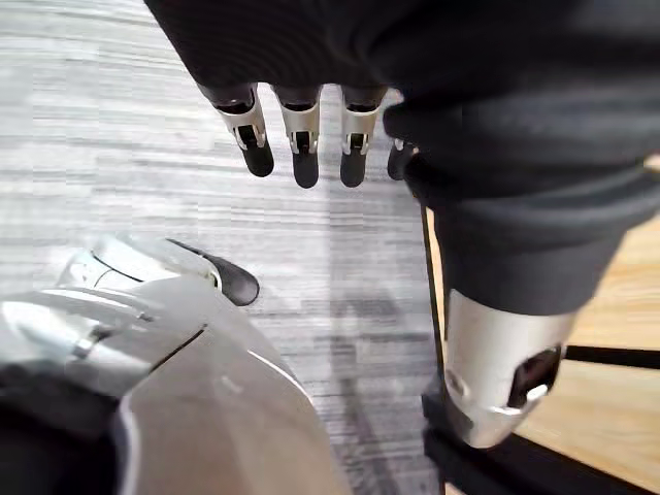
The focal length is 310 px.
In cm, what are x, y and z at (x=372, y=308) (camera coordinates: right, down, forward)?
(6.4, 9.9, 58.1)

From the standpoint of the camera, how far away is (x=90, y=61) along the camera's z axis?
58.3 centimetres

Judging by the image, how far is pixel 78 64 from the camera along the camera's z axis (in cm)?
57.7

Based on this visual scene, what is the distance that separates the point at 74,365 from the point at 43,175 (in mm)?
576

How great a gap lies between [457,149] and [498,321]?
3.9 cm

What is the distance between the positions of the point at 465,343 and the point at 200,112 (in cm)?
67.2

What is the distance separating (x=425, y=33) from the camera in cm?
4.9

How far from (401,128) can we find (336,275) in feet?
1.70

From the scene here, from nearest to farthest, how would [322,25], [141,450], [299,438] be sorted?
1. [322,25]
2. [141,450]
3. [299,438]

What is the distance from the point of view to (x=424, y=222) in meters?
0.63

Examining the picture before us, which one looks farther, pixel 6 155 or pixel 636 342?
pixel 6 155

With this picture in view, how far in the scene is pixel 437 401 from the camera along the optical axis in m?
0.56

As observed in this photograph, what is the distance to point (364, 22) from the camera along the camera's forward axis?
0.180ft

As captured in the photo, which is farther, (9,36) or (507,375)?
(9,36)

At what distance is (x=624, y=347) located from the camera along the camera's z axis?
0.28 m

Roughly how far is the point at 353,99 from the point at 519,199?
10.5cm

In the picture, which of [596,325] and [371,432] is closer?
[596,325]

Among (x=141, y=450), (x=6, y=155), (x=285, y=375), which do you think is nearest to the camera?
(x=141, y=450)

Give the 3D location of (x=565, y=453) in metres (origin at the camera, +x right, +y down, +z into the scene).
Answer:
(0.238, 0.207, 0.326)

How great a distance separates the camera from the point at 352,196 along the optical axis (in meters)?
0.62

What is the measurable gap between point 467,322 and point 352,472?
55.7cm

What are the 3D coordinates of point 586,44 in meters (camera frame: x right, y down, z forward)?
(0.033, -0.028, 0.041)

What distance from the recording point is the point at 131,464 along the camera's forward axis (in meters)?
0.10
